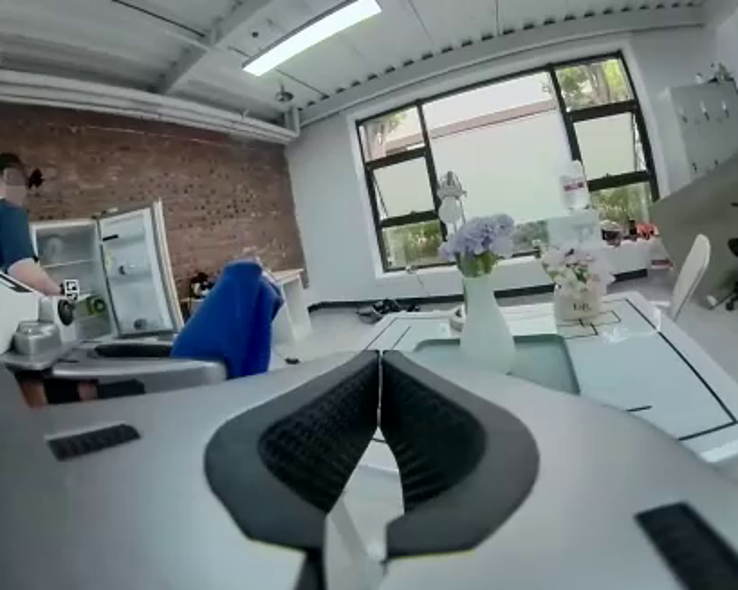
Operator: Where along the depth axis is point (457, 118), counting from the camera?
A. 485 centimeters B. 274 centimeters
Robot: B
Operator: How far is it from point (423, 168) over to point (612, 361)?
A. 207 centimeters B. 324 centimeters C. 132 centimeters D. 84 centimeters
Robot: B
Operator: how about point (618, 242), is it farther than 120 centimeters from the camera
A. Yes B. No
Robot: A
